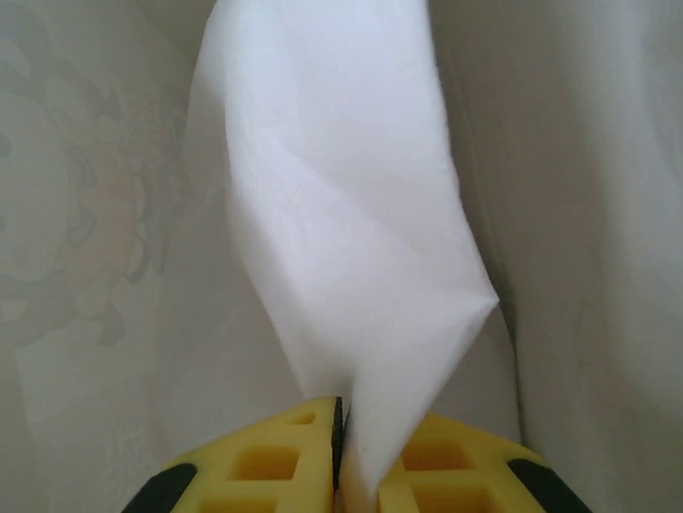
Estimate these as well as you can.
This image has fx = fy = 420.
How far away from the viewer does point x=319, y=436 sit in cm? Return JSON.
=> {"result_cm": 7.1}
How far do you reckon point x=167, y=476 is from point x=446, y=472 in cm? Return JSON.
=> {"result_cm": 4.1}
Estimate depth: point x=167, y=476. (Unit: cm) Return JSON.
=> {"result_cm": 6.0}
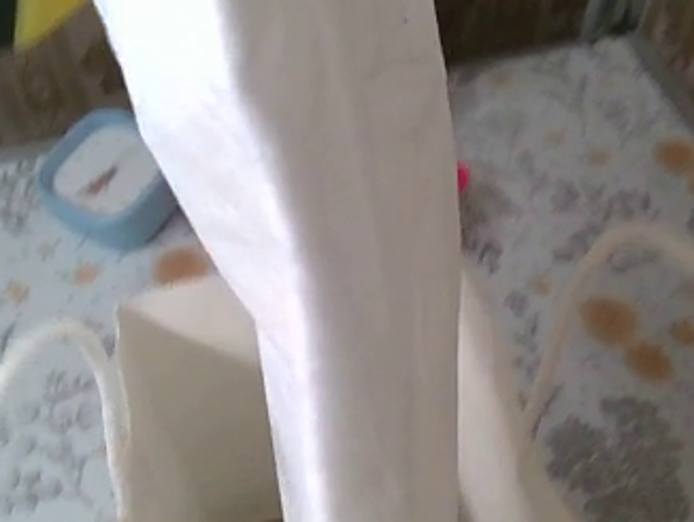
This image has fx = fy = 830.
How far away from the viewer does point x=631, y=422 sit in cm? Return JSON.
=> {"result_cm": 52.7}
How far do you reckon point x=626, y=5 is from point x=177, y=369 in cm? Return JSON.
=> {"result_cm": 66.6}
Estimate depth: point x=656, y=211. (Unit: cm) Return JSON.
=> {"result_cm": 63.4}
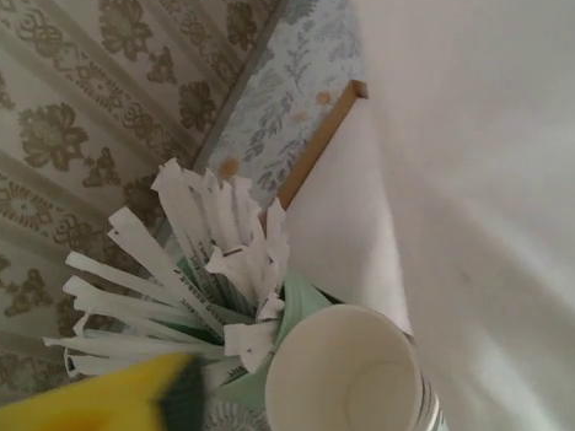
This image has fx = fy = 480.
How far away from the viewer does point x=179, y=291 sit in cm? Return JSON.
=> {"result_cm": 33.1}
How far do you reckon point x=331, y=392 is from point x=37, y=386 in cm? Return JSON.
=> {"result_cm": 34.6}
Estimate depth: point x=331, y=392. (Unit: cm) Return JSON.
=> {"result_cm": 32.6}
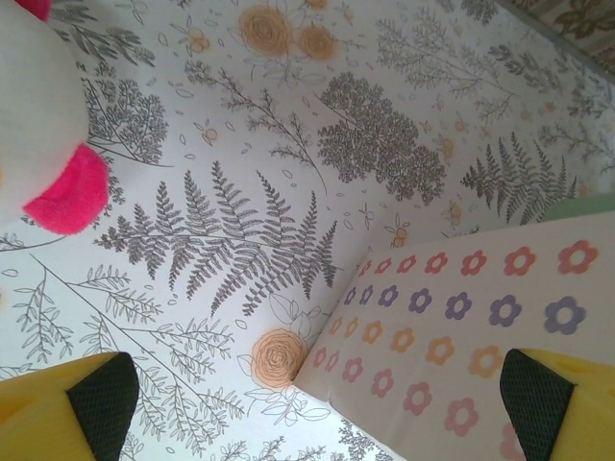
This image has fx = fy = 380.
How far away from the viewer does point x=555, y=136 sit in cm? Return JSON.
=> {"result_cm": 38.8}
How far do you reckon point x=555, y=136 is from point x=66, y=345 in cm? Return JSON.
=> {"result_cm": 46.4}
Estimate depth: point x=331, y=393. (Unit: cm) Return JSON.
=> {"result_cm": 21.2}
